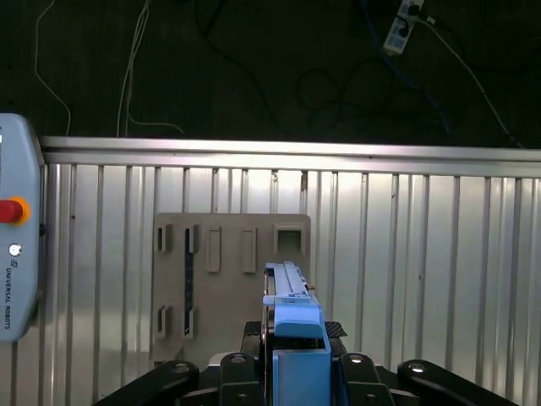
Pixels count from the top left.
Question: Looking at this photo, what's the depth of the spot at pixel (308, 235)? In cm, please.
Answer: About 44 cm

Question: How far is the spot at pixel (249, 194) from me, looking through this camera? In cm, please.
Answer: About 45 cm

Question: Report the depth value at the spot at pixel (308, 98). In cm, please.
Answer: About 128 cm

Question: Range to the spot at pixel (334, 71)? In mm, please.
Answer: About 1269 mm

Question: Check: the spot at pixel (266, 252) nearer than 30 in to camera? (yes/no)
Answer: Yes

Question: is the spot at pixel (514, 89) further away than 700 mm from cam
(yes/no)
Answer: Yes

